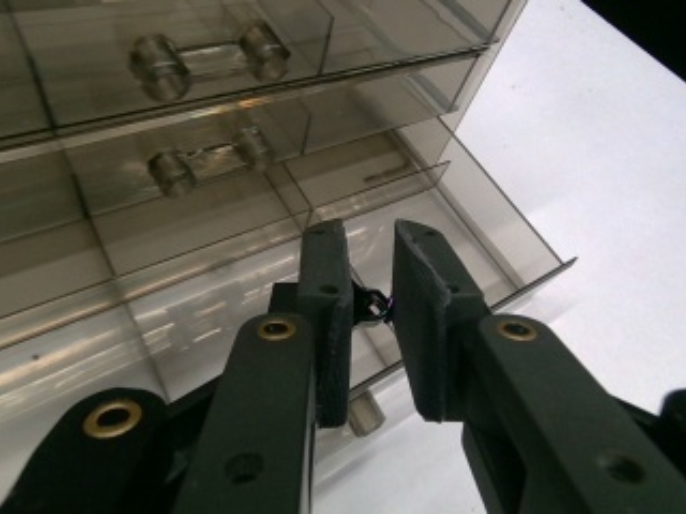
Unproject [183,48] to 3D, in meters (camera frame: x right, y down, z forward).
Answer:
(-0.036, -0.047, 0.104)

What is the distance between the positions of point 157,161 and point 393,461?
118mm

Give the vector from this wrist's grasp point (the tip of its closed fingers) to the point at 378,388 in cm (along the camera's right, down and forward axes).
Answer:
(0.4, 3.9, 5.1)

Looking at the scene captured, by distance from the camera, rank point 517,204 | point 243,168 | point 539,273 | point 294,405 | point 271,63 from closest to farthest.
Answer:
point 294,405 → point 271,63 → point 243,168 → point 539,273 → point 517,204

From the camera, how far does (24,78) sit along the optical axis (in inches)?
3.58

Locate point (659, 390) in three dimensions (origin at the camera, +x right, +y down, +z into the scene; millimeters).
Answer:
(131, 56, 193)

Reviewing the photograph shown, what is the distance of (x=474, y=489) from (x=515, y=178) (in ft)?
0.516

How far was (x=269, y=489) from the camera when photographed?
4.0 centimetres

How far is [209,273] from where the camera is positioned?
171 millimetres

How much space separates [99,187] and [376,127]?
0.099 meters

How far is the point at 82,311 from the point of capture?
152 mm

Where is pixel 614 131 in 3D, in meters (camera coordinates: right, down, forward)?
(0.171, -0.079, 0.295)

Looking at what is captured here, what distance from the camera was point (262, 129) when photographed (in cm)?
14.1

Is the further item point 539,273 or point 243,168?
point 539,273

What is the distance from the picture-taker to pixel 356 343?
172mm

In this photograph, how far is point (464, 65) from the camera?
176mm

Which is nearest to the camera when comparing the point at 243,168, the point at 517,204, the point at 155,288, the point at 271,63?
the point at 271,63

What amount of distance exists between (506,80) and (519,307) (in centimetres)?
17.0

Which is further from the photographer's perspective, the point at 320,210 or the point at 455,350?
the point at 320,210

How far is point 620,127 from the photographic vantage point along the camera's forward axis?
0.984ft

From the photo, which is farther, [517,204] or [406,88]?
[517,204]

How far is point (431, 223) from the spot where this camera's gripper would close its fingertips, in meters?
0.107

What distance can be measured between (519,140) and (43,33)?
0.240 meters

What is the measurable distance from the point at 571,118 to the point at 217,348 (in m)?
0.257

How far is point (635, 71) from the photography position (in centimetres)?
35.0

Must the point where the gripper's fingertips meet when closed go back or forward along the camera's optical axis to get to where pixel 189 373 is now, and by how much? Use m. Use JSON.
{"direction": "forward", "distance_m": 0.037}

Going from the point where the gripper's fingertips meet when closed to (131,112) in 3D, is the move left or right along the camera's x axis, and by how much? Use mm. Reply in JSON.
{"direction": "left", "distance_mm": 59}
